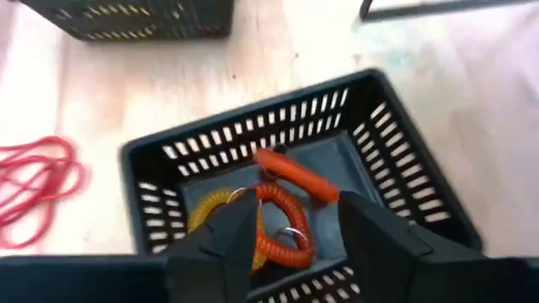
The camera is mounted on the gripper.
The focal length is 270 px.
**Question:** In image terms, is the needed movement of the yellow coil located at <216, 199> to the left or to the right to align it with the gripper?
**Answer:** Right

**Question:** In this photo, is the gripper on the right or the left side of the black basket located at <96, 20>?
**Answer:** Right

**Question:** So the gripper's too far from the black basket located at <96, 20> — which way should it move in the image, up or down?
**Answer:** Up

